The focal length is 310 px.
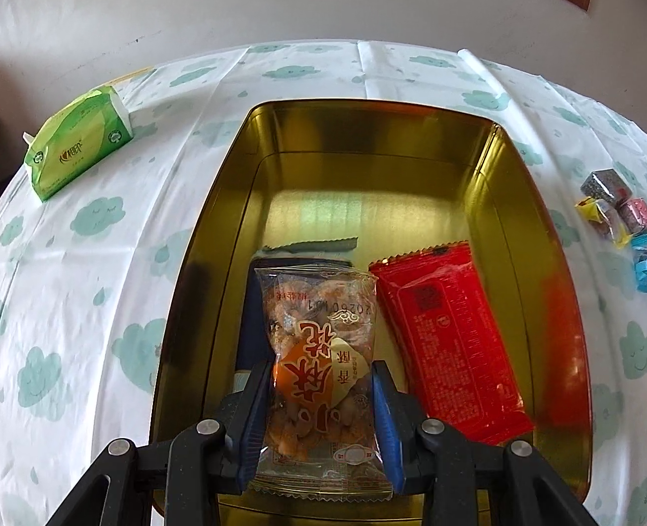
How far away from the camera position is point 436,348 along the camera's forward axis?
13.2cm

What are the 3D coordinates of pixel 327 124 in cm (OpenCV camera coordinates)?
(0.3, -9.8, 20.1)

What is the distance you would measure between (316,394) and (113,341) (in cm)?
14.0

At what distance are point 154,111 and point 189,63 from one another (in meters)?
0.170

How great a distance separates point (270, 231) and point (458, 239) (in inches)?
4.70

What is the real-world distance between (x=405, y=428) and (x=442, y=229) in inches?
5.66

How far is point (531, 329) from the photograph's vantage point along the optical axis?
14.2 cm

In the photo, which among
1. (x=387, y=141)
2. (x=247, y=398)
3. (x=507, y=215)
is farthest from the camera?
(x=387, y=141)

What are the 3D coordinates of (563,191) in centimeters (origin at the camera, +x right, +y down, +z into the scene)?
(21.3, -7.0, 20.7)

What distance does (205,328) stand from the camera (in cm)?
14.0

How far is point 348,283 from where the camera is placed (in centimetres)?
12.9

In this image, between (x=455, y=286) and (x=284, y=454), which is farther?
(x=455, y=286)

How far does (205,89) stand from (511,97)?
0.368m

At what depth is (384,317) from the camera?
0.507 feet

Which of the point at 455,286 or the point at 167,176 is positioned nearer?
the point at 455,286

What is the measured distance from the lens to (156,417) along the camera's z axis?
8.7 centimetres

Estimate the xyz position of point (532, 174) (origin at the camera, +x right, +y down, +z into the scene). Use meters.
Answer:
(0.186, -0.084, 0.220)

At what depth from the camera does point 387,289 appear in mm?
151

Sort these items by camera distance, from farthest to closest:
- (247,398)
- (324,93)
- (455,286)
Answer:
1. (324,93)
2. (455,286)
3. (247,398)

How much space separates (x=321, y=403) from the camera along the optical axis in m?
0.098

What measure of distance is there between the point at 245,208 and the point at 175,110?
213 millimetres

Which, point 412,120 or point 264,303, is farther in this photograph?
point 412,120

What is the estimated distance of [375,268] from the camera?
0.526ft
